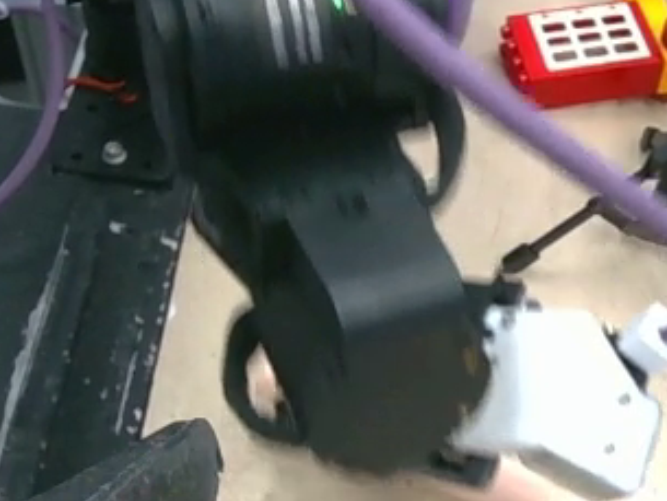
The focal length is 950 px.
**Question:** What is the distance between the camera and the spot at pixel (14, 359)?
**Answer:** 51.5cm.

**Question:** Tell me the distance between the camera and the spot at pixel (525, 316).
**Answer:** 35.3cm.

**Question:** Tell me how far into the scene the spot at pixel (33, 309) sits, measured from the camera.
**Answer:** 53.3cm.

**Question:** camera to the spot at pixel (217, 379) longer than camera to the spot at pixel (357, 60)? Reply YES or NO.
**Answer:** YES.

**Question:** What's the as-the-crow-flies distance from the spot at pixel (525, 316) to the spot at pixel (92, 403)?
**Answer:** 25.3cm.

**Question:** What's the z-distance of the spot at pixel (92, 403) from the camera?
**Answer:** 50.6cm.

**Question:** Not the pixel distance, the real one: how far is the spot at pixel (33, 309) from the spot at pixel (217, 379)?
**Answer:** 10.4cm.

